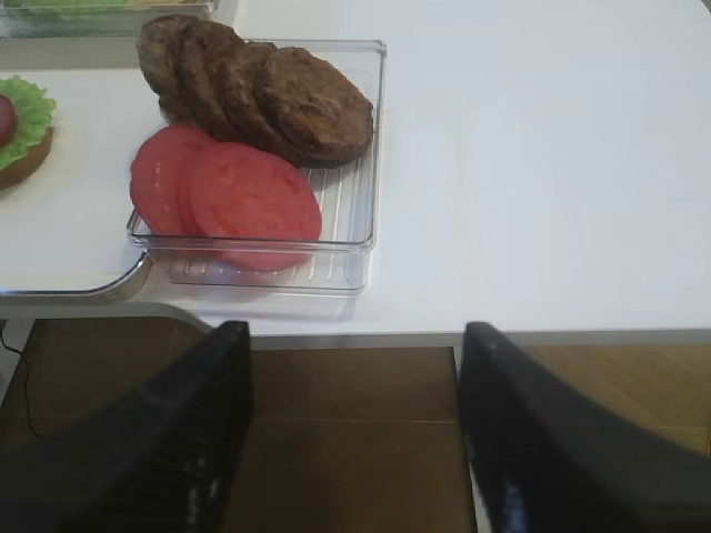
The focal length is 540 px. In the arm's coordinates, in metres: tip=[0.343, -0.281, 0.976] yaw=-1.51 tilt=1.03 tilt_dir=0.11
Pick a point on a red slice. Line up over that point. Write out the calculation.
Red slice: at (163, 156)
Going straight down, the gripper lands at: (385, 514)
Gap right in the image ≈ -0.118 m
Gap up in the image ≈ 0.175 m
Image right, in the arm's axes = (cos(yaw), sin(yaw)) = (cos(-1.51), sin(-1.51)) = (0.061, -0.998)
Image up, in the arm's axes = (-sin(yaw), cos(yaw)) = (0.998, 0.061)
Move = gap right × image right + gap up × image up = -0.118 × (0.061, -0.998) + 0.175 × (0.998, 0.061) = (0.167, 0.128) m
Goal = tip + move = (0.343, -0.281) + (0.167, 0.128) = (0.510, -0.153) m
Length of the move = √(0.167² + 0.128²) = 0.210 m
Lined up already (within 0.02 m)? 0.210 ≥ 0.02, so no
